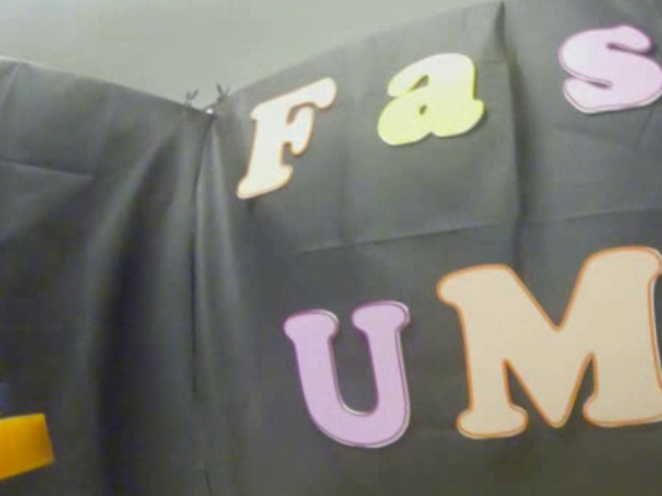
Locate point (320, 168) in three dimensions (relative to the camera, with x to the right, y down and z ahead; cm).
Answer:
(-3.0, -19.2, 99.4)

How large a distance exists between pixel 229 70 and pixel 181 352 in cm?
99.6

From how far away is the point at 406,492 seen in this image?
74.4cm

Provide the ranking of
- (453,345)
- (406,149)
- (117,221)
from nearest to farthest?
1. (453,345)
2. (406,149)
3. (117,221)

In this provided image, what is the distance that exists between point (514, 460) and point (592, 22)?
0.97 m

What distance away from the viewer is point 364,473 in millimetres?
797

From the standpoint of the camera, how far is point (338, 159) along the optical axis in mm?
972

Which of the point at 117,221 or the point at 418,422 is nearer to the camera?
the point at 418,422

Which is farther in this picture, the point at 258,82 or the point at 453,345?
the point at 258,82

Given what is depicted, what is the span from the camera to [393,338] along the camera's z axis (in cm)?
80.6

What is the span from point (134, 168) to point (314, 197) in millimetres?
536

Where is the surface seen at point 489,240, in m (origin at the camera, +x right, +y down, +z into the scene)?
(0.260, -0.017, 0.747)

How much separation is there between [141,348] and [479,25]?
3.526 ft

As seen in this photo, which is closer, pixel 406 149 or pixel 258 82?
pixel 406 149

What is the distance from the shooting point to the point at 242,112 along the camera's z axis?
1214mm

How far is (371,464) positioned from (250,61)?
1332 mm

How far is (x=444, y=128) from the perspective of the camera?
847 mm

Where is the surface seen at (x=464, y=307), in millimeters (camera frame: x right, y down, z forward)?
(221, 111, 743)

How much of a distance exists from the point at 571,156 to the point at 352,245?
0.44 metres

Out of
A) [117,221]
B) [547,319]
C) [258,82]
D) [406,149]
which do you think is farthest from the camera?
[258,82]

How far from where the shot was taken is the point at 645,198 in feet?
2.02

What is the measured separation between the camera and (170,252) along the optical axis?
116.9 cm

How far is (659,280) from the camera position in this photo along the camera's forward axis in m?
0.57
